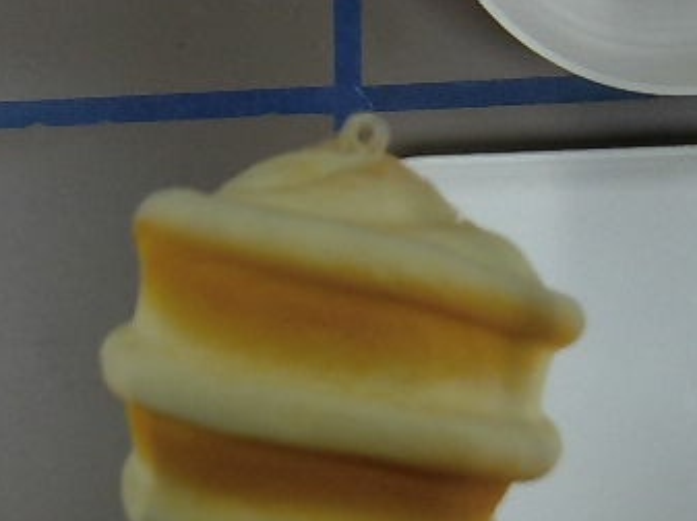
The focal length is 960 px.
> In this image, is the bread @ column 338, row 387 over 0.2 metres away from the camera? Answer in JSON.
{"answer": false}
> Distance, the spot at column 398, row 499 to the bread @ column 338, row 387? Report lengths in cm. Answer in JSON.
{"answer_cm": 1.6}
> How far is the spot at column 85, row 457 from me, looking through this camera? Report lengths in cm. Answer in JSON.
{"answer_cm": 39.2}
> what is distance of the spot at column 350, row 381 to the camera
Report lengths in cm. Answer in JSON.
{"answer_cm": 11.8}
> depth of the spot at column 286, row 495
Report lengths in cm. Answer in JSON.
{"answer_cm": 11.8}
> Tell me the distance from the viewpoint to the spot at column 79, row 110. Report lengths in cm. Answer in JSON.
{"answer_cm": 34.7}
